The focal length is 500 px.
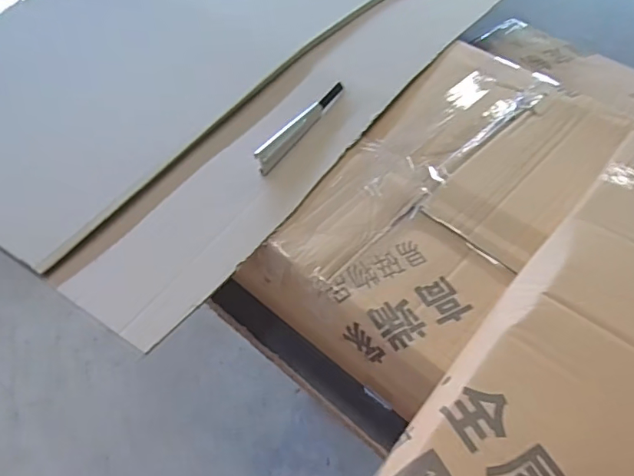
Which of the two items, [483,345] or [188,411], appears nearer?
[483,345]

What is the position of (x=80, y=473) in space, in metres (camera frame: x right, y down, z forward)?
(-0.577, 0.573, 1.230)

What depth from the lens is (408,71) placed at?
0.806 m

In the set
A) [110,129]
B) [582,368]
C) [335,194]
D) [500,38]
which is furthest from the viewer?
[500,38]

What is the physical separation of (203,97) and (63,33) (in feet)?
0.962

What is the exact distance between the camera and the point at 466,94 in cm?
79.4

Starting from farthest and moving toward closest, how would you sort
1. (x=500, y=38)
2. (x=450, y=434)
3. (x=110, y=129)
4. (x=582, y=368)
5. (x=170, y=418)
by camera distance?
(x=170, y=418) → (x=500, y=38) → (x=110, y=129) → (x=582, y=368) → (x=450, y=434)

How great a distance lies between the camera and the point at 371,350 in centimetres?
53.4

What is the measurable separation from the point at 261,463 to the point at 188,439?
0.665 ft

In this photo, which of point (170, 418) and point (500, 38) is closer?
point (500, 38)

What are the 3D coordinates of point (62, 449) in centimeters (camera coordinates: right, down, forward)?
(-63.6, 52.9, 126.2)

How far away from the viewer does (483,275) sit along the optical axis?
554mm

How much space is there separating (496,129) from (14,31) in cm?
89.4

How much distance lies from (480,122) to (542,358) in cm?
42.6

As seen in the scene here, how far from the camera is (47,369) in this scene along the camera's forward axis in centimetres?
141.0

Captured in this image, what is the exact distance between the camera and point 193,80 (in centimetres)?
111.9

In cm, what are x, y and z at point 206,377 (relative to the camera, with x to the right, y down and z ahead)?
(-30.6, 38.8, 140.4)

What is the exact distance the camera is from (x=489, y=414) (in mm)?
392

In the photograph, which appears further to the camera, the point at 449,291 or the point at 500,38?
the point at 500,38

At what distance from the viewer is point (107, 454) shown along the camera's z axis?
1.264 m

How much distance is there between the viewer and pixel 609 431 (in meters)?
0.387

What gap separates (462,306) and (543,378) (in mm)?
130

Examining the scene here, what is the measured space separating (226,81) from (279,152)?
0.576 meters
